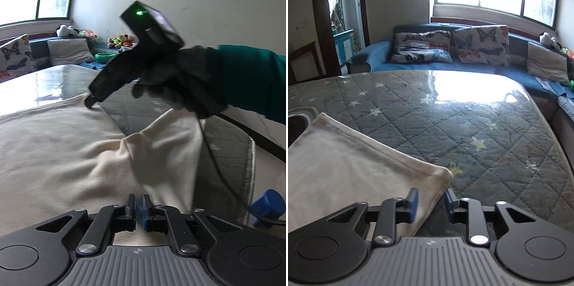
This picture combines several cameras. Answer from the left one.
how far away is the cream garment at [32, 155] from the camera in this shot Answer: 7.6 in
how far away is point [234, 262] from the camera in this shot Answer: 1.8 in
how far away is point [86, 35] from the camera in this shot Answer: 85.2 in
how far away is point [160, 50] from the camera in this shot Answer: 7.5 in
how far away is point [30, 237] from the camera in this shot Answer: 2.2 in
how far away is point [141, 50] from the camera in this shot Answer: 7.6 in
